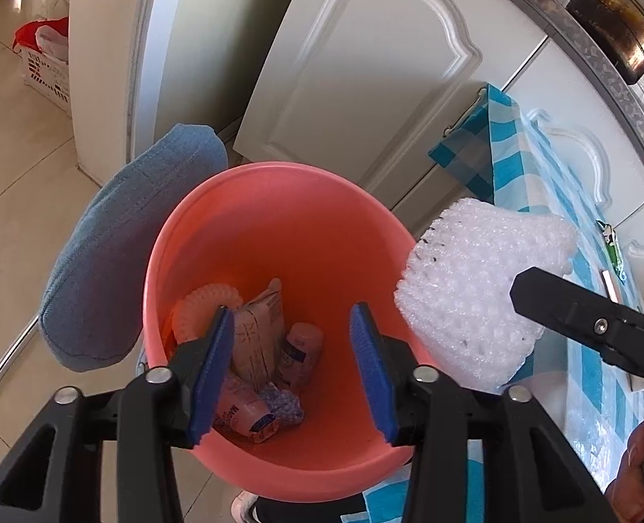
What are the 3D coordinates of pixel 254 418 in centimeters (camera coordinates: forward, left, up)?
(26.5, 5.8, -14.3)

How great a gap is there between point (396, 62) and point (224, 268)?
449 mm

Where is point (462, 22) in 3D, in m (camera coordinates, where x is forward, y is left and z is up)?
(0.382, -0.239, 0.372)

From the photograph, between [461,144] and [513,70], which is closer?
[513,70]

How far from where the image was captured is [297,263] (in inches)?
12.64

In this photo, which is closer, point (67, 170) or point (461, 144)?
point (461, 144)

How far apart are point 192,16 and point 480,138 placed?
1.756ft

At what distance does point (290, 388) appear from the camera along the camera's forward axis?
35.9 centimetres

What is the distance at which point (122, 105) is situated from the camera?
397mm

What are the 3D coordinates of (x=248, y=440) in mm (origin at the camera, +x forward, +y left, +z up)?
(266, 64, -169)

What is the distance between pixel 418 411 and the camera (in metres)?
0.074

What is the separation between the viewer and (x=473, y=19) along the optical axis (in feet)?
1.214

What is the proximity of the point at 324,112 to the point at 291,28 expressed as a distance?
18.5 centimetres

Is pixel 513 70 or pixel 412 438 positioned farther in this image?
pixel 513 70

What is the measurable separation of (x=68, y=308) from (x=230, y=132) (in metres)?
0.799

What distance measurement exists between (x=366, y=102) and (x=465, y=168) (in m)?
0.228

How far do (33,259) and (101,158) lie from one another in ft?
0.924

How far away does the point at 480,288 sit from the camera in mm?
123

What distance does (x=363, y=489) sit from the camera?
0.483ft

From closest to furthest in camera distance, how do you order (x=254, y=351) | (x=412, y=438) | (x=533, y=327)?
1. (x=412, y=438)
2. (x=533, y=327)
3. (x=254, y=351)

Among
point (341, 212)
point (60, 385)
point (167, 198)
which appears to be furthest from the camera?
point (60, 385)

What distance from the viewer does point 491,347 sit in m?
0.114

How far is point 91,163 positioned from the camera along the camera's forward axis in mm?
590
